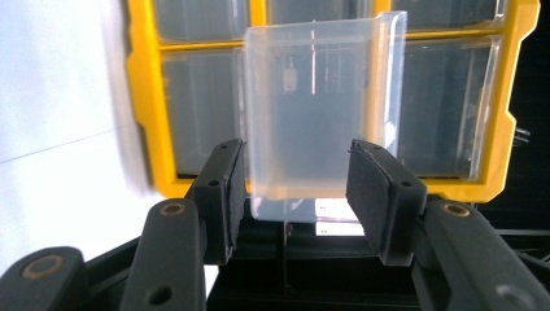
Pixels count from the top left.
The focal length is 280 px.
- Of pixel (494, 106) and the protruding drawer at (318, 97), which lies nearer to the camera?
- The protruding drawer at (318, 97), it seems.
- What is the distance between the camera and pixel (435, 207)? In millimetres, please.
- Roughly 70 mm.
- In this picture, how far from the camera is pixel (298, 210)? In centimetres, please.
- Pixel (298, 210) sits about 17.2 cm away.
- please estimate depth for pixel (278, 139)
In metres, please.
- Close to 0.168 m.
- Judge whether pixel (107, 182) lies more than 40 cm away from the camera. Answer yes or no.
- No.
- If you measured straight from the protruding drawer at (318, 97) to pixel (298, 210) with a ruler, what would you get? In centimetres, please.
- About 6.8 cm apart.
